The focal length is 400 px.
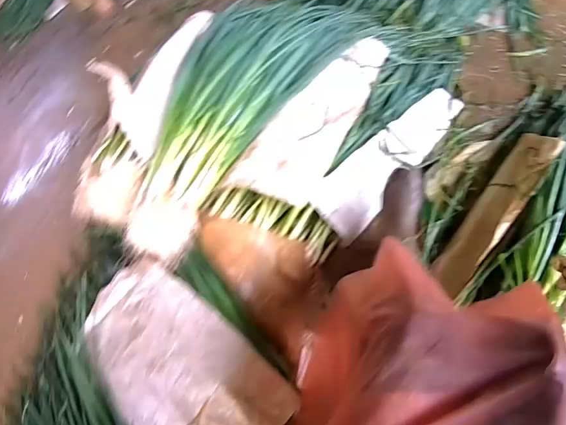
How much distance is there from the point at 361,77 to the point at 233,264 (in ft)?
1.93

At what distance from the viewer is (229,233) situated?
868 millimetres

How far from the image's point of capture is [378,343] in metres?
0.45

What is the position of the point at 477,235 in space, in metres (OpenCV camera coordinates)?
(0.406, 0.038, 0.766)

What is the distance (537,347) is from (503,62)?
107.4 centimetres

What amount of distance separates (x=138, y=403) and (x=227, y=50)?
2.847 feet

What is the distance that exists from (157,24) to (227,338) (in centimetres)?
177.7

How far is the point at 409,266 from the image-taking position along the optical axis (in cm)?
52.5

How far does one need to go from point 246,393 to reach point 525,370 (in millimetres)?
459

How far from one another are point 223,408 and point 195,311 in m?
0.22

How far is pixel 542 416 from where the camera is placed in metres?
0.33

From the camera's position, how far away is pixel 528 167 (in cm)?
78.0

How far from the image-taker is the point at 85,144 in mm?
1462

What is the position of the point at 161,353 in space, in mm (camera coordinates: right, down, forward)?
(-242, 264, 715)

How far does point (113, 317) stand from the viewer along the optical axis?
826mm

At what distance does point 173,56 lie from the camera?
1028 mm

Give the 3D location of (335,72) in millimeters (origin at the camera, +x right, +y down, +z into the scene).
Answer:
(128, -370, 996)

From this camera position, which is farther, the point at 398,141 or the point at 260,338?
the point at 398,141

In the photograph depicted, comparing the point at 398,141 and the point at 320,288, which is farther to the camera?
the point at 398,141

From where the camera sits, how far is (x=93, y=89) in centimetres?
161.9

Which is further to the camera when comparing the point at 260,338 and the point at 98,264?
the point at 98,264
